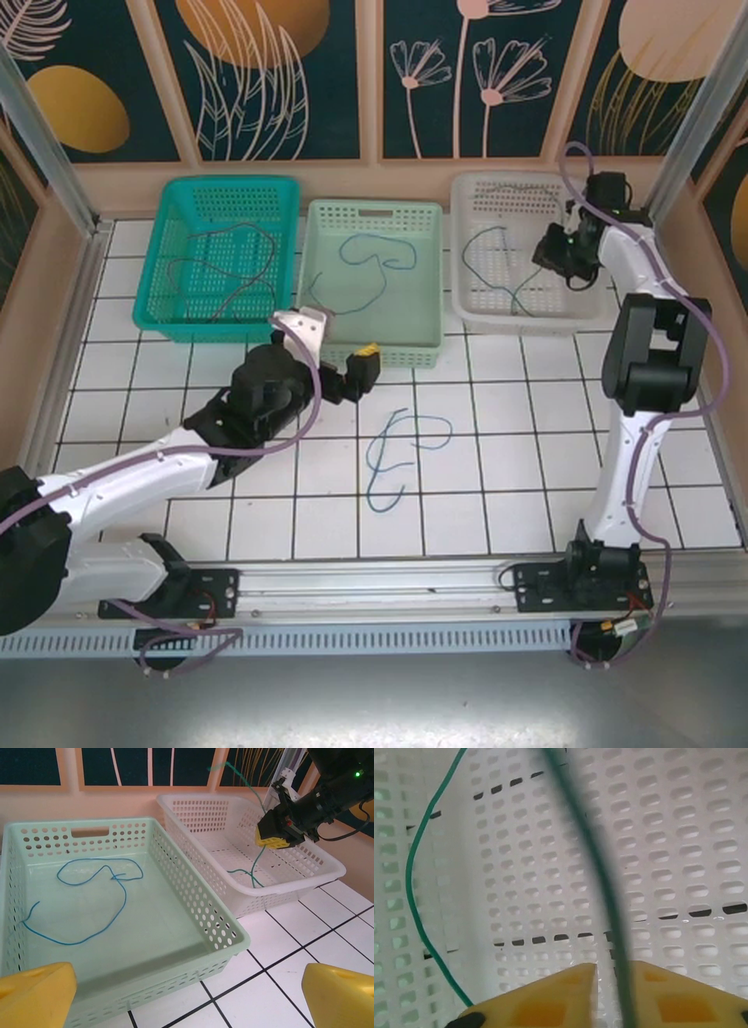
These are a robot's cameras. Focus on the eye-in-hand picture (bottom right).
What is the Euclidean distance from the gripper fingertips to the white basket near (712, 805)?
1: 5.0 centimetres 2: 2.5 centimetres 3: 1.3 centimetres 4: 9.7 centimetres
4
